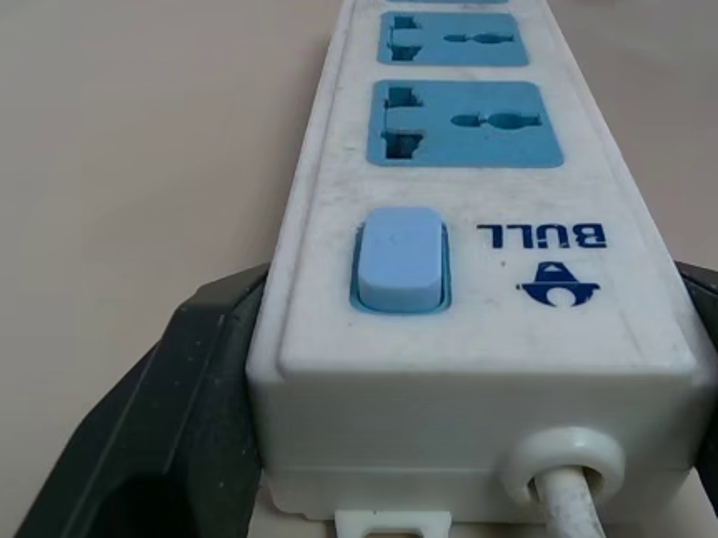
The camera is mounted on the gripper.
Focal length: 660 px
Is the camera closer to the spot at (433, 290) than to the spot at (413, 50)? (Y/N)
Y
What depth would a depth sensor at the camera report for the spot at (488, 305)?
approx. 8.1 centimeters
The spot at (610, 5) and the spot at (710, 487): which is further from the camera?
the spot at (610, 5)
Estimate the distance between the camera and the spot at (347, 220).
approx. 9.5 centimeters
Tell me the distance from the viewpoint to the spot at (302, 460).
approx. 8.7 centimeters
